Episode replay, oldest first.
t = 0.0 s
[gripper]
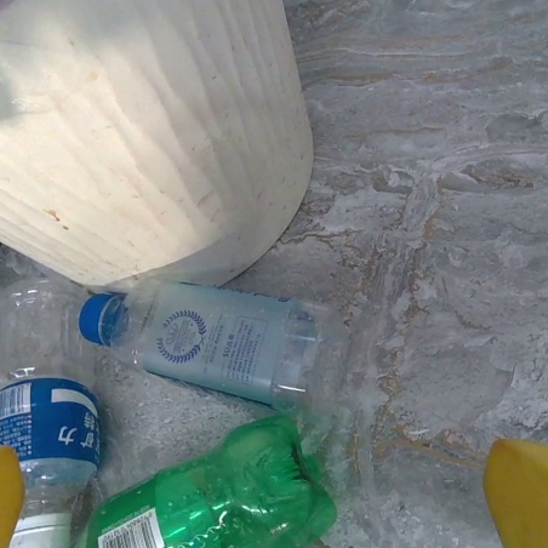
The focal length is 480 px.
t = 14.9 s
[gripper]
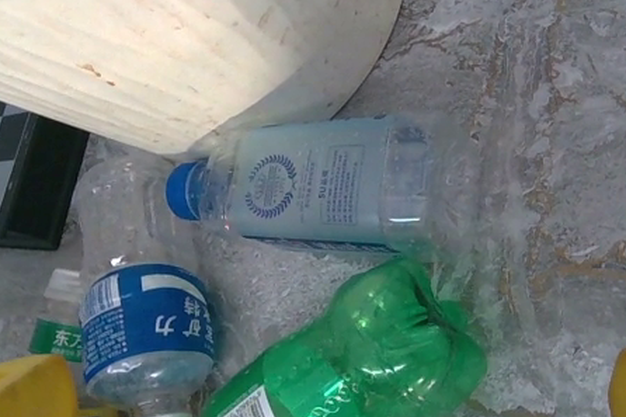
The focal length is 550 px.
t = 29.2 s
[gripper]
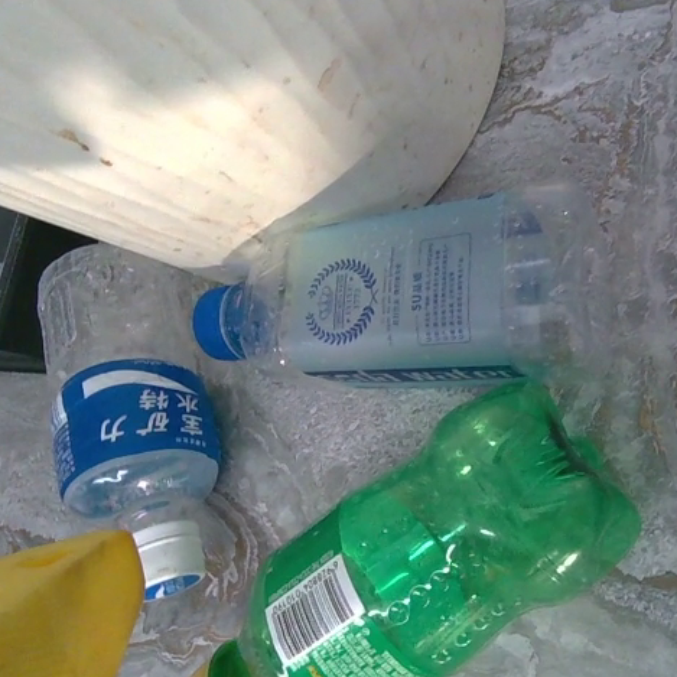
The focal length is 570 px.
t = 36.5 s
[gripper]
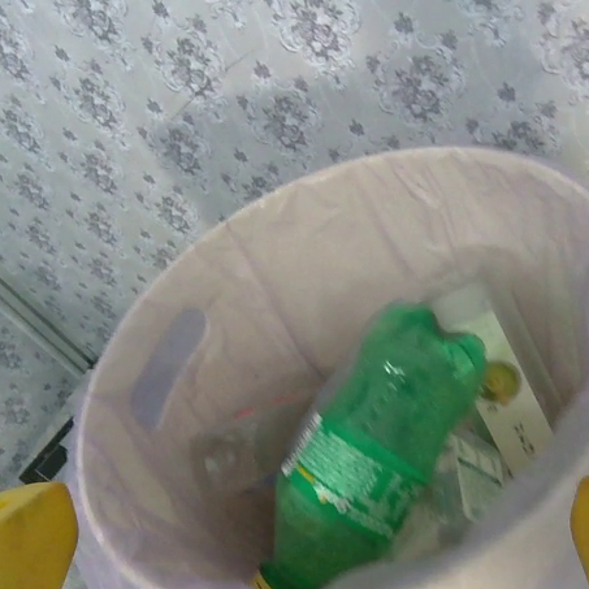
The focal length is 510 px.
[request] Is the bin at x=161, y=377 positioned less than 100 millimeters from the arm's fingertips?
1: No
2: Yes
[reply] 1
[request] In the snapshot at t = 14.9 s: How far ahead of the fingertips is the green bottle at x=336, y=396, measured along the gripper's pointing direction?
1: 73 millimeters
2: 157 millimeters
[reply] 1
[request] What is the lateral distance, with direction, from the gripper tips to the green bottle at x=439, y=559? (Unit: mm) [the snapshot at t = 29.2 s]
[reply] Right 6 millimeters
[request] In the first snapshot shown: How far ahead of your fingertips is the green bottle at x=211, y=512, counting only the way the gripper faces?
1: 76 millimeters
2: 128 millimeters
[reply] 1
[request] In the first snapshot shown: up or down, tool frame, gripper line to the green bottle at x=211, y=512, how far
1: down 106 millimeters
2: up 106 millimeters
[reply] 1
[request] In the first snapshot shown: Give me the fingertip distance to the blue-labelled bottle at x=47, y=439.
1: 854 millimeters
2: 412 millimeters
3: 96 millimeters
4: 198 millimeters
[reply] 4
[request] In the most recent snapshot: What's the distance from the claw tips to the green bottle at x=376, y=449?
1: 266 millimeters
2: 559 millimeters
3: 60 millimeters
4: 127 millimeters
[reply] 4
